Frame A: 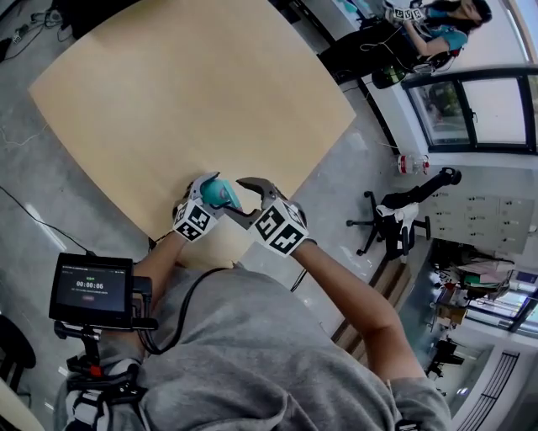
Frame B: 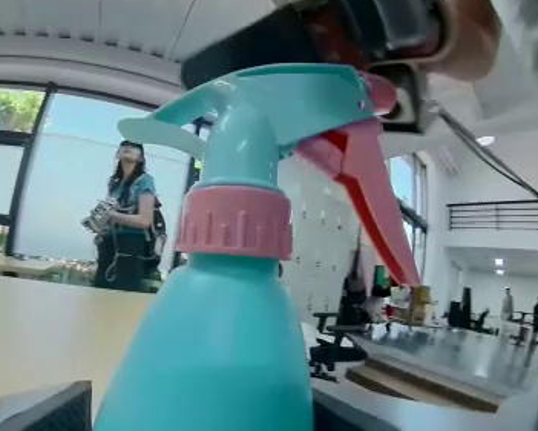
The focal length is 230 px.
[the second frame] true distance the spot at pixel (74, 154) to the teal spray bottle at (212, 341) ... 2.67 meters
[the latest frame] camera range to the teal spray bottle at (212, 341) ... 0.06 meters
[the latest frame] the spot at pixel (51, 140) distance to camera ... 1.68 meters
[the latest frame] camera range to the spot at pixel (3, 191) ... 1.31 meters
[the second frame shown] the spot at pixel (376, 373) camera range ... 2.07 meters
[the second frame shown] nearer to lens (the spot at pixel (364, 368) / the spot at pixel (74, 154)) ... the spot at pixel (74, 154)
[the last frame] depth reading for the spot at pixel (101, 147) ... 2.00 meters
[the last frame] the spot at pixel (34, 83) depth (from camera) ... 1.57 meters
